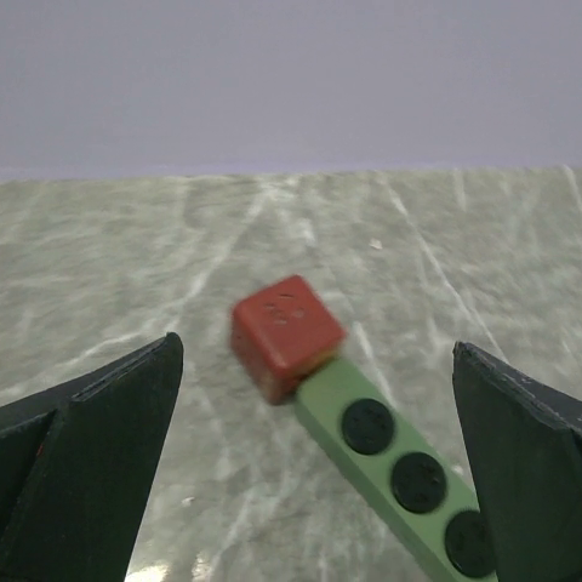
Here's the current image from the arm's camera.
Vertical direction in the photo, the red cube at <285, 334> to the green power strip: down.
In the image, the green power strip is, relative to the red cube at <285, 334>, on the right.
